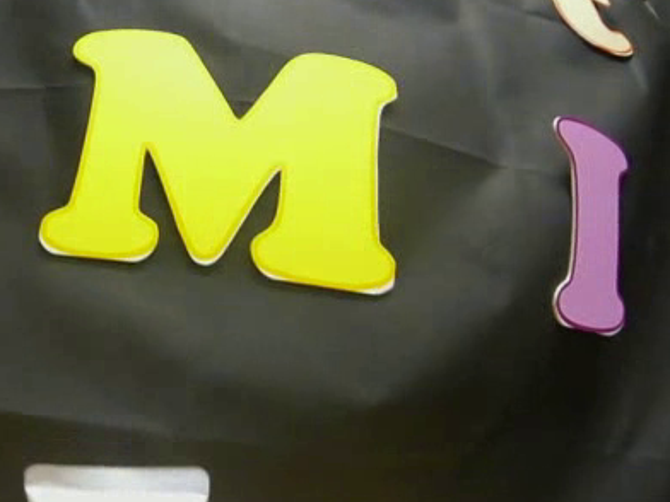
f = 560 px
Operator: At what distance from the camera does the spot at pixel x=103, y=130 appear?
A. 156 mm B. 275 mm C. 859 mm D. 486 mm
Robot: D
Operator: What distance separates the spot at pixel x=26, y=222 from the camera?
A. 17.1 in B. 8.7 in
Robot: A
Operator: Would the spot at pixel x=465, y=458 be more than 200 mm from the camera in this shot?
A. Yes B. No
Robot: A
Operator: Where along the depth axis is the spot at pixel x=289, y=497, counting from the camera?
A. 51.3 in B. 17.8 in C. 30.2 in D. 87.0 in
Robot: B
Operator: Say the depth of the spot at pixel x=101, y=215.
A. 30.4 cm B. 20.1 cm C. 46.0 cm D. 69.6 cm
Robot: C
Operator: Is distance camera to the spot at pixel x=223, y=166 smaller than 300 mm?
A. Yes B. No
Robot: B
